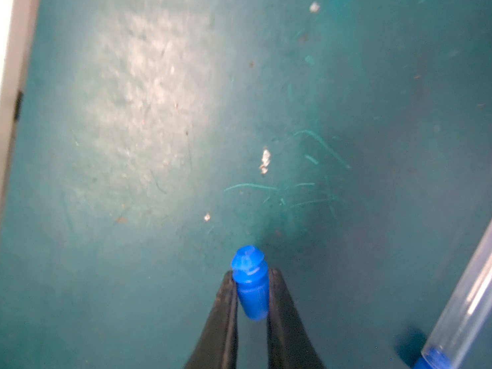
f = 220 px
the bright blue stopper width, estimated:
1.2 centimetres.
camera range to the bright blue stopper:
8.2 centimetres.
